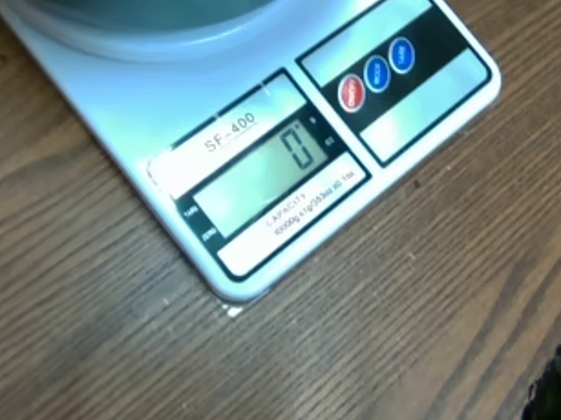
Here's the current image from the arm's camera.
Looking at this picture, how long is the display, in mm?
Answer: 51 mm
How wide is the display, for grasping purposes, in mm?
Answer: 20 mm
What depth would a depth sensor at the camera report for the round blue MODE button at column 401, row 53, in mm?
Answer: 245 mm
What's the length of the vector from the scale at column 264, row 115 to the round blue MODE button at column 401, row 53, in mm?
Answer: 65 mm
